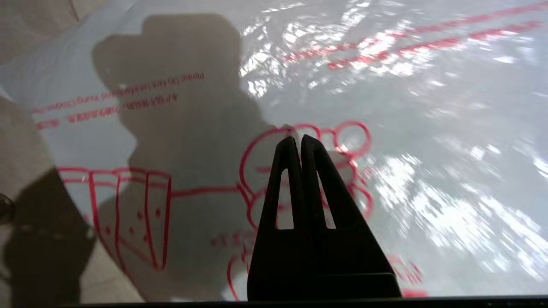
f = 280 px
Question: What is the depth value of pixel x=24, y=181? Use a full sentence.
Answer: Seen from the camera, pixel x=24, y=181 lies at a depth of 43.0 centimetres.

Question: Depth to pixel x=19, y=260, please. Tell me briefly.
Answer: Looking through the camera, pixel x=19, y=260 is about 46.0 centimetres away.

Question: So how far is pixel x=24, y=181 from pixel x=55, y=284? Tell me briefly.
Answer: The distance from pixel x=24, y=181 to pixel x=55, y=284 is 19.1 centimetres.

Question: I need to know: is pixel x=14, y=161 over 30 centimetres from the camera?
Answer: yes

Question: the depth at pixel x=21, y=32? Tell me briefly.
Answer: By my estimate, pixel x=21, y=32 is 36.5 centimetres from the camera.

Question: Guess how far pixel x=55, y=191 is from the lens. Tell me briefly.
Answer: The photo places pixel x=55, y=191 at a depth of 44.3 centimetres.

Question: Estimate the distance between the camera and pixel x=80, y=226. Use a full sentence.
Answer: The estimated depth of pixel x=80, y=226 from the camera is 46.7 centimetres.

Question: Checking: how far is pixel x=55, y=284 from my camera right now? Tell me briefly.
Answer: Pixel x=55, y=284 lies at roughly 48.1 centimetres from the camera.

